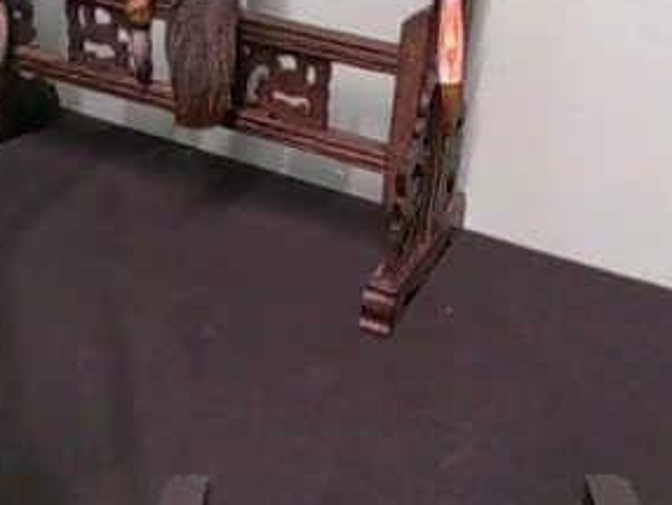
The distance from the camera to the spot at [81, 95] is 21 inches.
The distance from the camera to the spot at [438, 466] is 13 inches.
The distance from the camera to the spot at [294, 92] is 16 inches.
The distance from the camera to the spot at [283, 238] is 18 inches.
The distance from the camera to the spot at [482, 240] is 18 inches.
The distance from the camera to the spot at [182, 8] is 15 inches.
